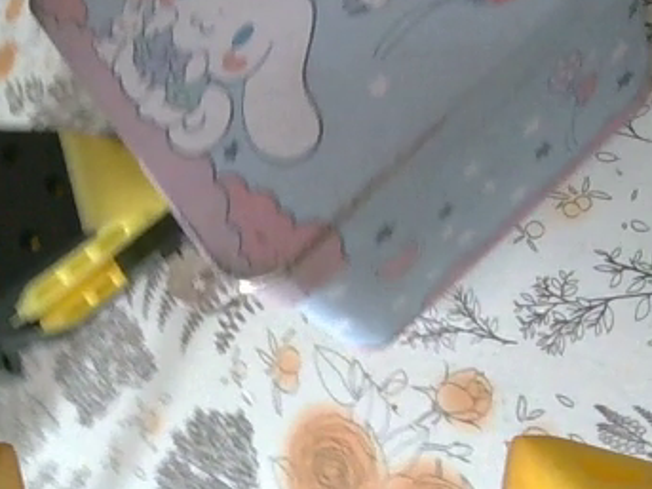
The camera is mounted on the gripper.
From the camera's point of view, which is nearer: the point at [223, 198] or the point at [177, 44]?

The point at [223, 198]

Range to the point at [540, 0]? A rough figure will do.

166 mm

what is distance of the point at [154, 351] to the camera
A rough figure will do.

334 mm

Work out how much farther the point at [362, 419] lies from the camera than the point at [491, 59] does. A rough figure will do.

101 mm

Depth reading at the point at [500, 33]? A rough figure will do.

168 mm

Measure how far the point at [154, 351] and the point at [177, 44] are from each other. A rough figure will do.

164 mm

